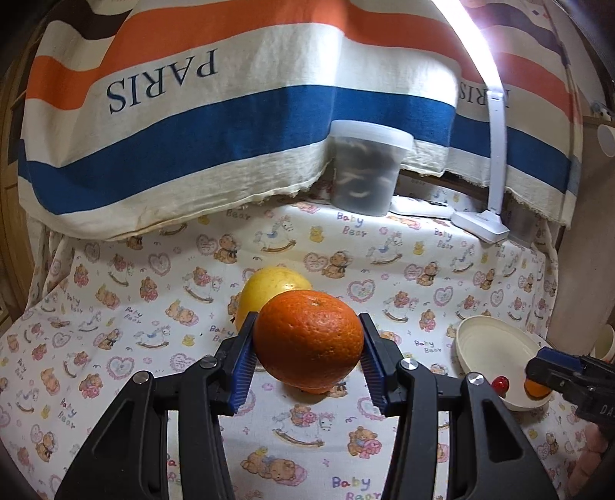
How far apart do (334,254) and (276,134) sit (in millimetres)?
148

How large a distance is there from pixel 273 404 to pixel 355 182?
24.8cm

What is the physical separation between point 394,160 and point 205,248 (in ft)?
0.805

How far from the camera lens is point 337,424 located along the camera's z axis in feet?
0.555

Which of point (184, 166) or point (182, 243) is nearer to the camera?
point (184, 166)

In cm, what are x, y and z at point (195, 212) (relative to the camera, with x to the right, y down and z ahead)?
(-10.6, -4.3, 20.7)

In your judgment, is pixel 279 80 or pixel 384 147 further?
pixel 384 147

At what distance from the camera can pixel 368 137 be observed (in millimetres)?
224

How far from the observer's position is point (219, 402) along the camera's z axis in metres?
0.064

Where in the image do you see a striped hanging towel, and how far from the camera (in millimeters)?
(215, 127), 186 millimeters

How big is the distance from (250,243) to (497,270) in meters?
0.386

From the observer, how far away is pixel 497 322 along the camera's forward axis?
28.8 centimetres

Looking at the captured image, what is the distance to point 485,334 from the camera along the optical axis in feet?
0.921

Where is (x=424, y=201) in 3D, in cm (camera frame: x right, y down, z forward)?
(18.0, -8.4, 32.0)

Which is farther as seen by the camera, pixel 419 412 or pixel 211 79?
pixel 211 79

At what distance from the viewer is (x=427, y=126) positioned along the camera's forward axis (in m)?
0.252

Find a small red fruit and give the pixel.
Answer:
(501, 384)

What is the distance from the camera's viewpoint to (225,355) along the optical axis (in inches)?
3.31

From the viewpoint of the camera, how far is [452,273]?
294 mm
